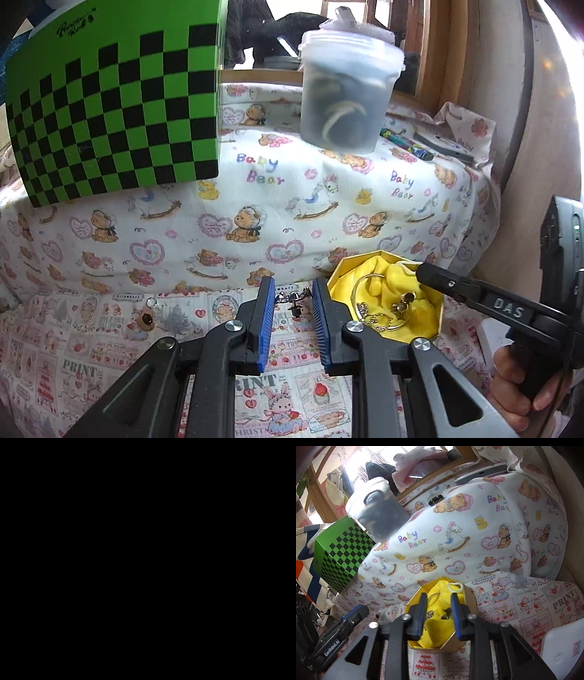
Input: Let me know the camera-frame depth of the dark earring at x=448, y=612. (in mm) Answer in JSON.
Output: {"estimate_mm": 153}
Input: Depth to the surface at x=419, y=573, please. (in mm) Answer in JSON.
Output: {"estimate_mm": 197}
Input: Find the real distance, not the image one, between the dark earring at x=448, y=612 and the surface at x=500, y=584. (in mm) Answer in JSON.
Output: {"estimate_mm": 96}
